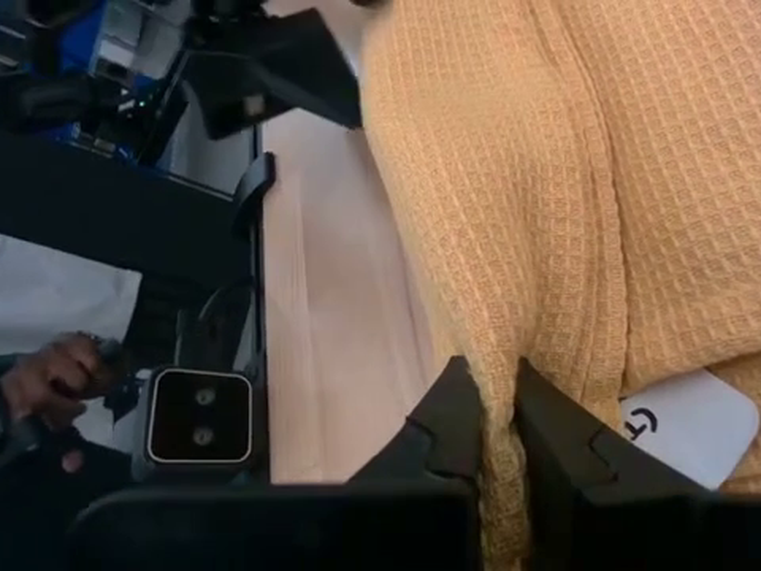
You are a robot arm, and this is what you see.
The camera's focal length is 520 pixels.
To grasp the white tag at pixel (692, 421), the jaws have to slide right.
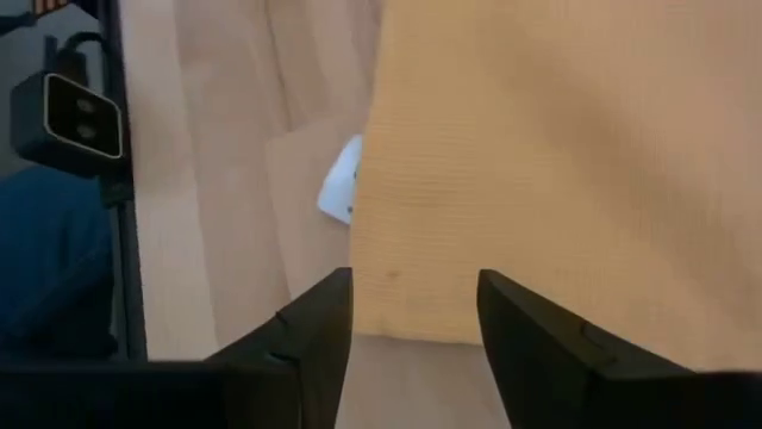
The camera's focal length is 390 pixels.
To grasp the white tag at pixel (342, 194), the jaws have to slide left.
